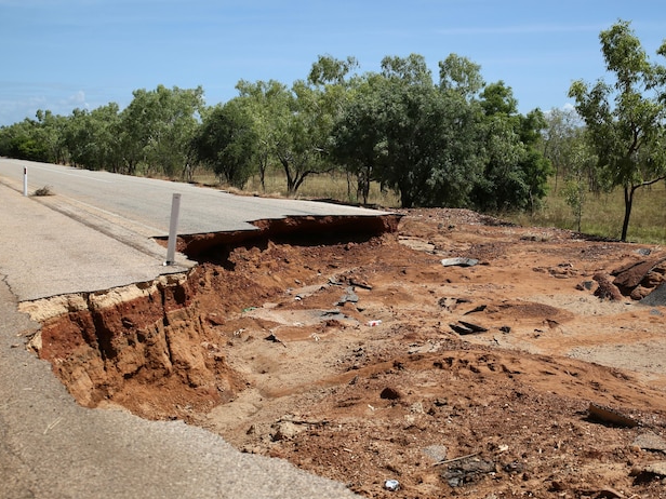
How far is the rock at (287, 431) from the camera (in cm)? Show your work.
Endpoints: (274, 431), (305, 429)
Actual size ≈ 27.5 cm
Apparent size = √((305 − 274)² + (431 − 429)²) = 31 px
Focal length ≈ 650 px
Depth = focal length × actual size ÷ apparent size = 650 × 27.5 ÷ 31 = 576.6 cm
